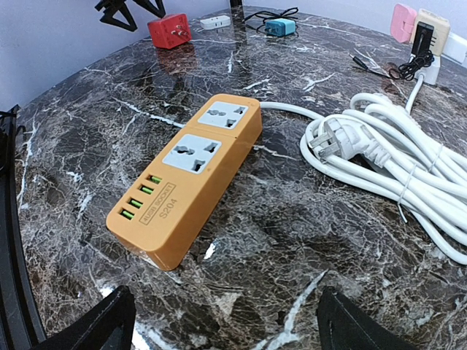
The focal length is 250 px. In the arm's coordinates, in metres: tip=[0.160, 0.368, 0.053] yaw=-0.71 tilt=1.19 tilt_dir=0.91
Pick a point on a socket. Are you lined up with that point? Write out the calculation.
Socket: pixel (157, 219)
Going straight down, the gripper lands at: (237, 320)
Gap right in the image ~ -0.045 m
Gap up in the image ~ 0.054 m
Image right, in the arm's axes = (cos(yaw), sin(yaw)) = (cos(-0.71), sin(-0.71)) = (0.758, -0.652)
Image up, in the arm's axes = (-sin(yaw), cos(yaw)) = (0.652, 0.758)
Move = gap right * image right + gap up * image up = -0.045 * (0.758, -0.652) + 0.054 * (0.652, 0.758) = (0.001, 0.070) m
New position = tip + move = (0.160, 0.368) + (0.001, 0.070) = (0.161, 0.438) m
Length of the move = sqrt(0.001**2 + 0.070**2) = 0.070 m
Lined up (within 0.02 m)? 0.070 >= 0.02, so no
